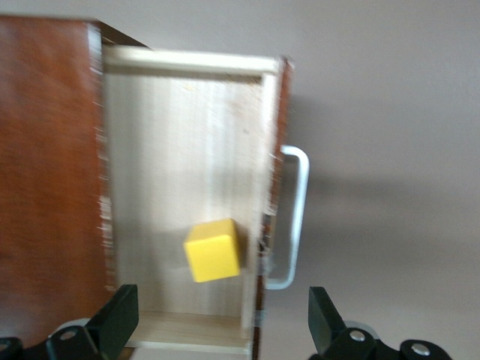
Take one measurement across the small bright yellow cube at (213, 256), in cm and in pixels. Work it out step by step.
Real span ≈ 6.6 cm
Endpoints: (207, 222), (218, 279)
Span in pixels = sqrt((218 - 207)^2 + (279 - 222)^2) = 58 px
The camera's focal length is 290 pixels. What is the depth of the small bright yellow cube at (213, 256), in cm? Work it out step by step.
Distance = focal length * real span / span in pixels = 290 * 6.6 / 58 = 33.0 cm
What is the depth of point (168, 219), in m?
0.351
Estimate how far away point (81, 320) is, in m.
0.280
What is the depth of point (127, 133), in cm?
32.3
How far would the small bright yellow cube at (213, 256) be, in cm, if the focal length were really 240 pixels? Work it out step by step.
Distance = focal length * real span / span in pixels = 240 * 6.6 / 58 = 27.3 cm
